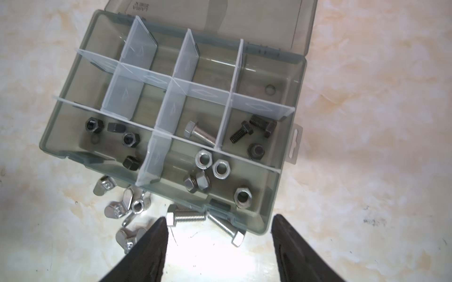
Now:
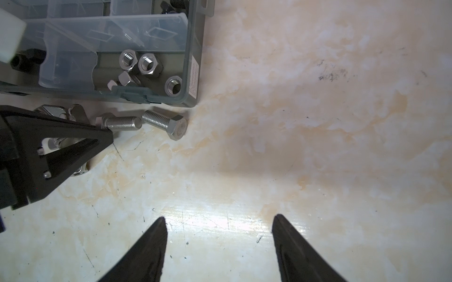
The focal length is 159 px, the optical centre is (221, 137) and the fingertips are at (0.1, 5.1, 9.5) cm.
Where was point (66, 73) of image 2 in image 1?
[152, 166]
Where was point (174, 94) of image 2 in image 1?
[241, 203]
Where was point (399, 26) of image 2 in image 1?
[431, 197]
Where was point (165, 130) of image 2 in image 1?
[229, 234]
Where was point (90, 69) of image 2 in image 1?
[164, 154]
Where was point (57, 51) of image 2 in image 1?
[152, 151]
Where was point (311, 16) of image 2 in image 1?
[363, 168]
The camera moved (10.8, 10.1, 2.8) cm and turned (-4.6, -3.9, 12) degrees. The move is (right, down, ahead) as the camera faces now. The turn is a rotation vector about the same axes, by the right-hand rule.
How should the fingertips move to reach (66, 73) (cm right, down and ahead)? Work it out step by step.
Match in image 1: (152, 166)
Lens distortion: small
Without the rotation = (152, 166) rotated by (4.6, 3.9, -12) degrees = (171, 165)
Parallax in x = 171 - 66 = 105 px
Pixels from centre = 171 - 221 = -50 px
Depth = (focal length * move right - pixels from centre * move ahead) / parallax = (159 * 10.8 - (-50) * 2.8) / 105 = (1717.2 - (-140)) / 105 = 1857.2 / 105 = 17.7 cm
Right of the camera ≈ -17.4 cm
Down from the camera ≈ -6.7 cm
From the fingertips = (right, down, depth) - fingertips = (-17.4, -6.7, 17.7) - (0.1, 5.1, 9.5) = (-17.5, -11.8, 8.2) cm
Between the fingers? no
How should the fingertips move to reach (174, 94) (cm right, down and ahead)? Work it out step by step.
Match in image 1: (241, 203)
Lens distortion: small
Without the rotation = (241, 203) rotated by (4.6, 3.9, -12) degrees = (263, 183)
Parallax in x = 263 - 174 = 89 px
Pixels from centre = 263 - 221 = 42 px
Depth = (focal length * move right - pixels from centre * move ahead) / parallax = (159 * 10.8 - 42 * 2.8) / 89 = (1717.2 - 117.6) / 89 = 1599.6 / 89 = 18.0 cm
Right of the camera ≈ -5.4 cm
Down from the camera ≈ -4.5 cm
From the fingertips = (right, down, depth) - fingertips = (-5.4, -4.5, 18.0) - (0.1, 5.1, 9.5) = (-5.5, -9.6, 8.5) cm
Between the fingers? no
